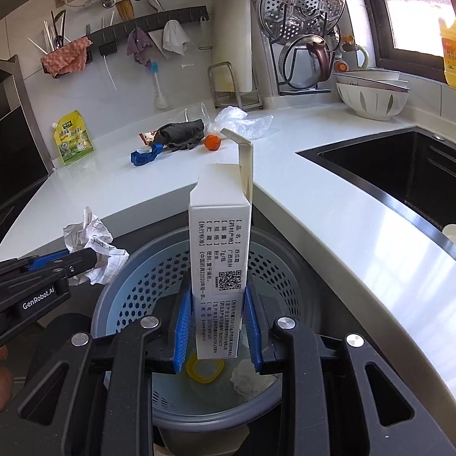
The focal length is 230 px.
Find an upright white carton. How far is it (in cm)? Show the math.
Location: (219, 267)
Opposite edges: (190, 243), (248, 246)
Apparent size = √((248 − 190)² + (246 − 243)²) = 58 px
Physical size ≈ 2.4 cm
Depth = focal length × physical size ÷ apparent size = 230 × 2.4 ÷ 58 = 9.5 cm
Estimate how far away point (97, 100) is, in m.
0.635
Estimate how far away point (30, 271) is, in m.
0.104
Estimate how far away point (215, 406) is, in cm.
32.8
